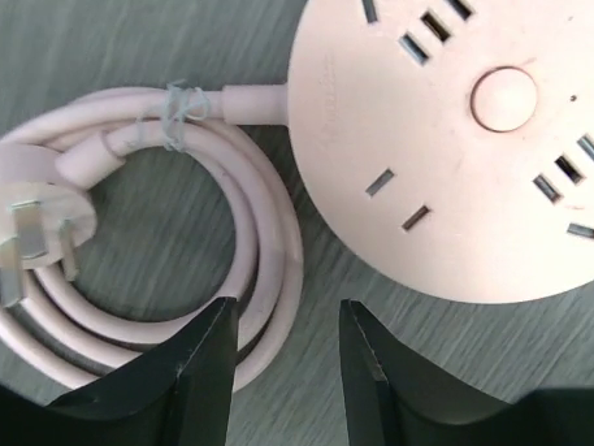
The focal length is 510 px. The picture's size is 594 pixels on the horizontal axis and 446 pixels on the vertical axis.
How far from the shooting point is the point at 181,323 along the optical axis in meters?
0.169

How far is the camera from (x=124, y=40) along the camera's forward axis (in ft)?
0.502

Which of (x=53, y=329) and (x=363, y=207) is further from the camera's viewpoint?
(x=53, y=329)

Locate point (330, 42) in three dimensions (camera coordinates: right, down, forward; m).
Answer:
(0.008, -0.041, 0.117)

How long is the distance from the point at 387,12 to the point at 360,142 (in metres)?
0.029

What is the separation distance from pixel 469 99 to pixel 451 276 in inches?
1.68

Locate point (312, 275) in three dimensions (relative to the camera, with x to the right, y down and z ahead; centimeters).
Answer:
(0.5, 1.7, 16.3)

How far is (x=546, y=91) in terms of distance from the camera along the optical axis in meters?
0.114

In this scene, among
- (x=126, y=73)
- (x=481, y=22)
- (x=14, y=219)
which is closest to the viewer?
(x=481, y=22)

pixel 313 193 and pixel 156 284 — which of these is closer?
pixel 313 193

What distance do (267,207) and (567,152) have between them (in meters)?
0.079

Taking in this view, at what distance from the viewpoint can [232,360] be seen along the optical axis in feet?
0.445

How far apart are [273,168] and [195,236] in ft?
0.114

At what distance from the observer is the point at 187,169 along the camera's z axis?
16.0cm

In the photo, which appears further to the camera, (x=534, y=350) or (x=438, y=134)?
(x=534, y=350)

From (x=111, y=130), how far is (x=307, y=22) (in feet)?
0.199

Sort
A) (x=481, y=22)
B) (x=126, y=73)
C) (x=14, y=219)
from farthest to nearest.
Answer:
(x=126, y=73), (x=14, y=219), (x=481, y=22)

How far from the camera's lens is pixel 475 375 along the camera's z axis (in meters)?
0.164

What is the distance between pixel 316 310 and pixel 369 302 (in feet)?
0.057

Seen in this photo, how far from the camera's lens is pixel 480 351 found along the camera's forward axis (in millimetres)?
162

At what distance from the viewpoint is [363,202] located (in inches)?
4.89

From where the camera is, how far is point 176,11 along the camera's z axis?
0.491 feet

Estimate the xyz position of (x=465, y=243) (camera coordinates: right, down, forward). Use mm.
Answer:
(41, 5, 125)
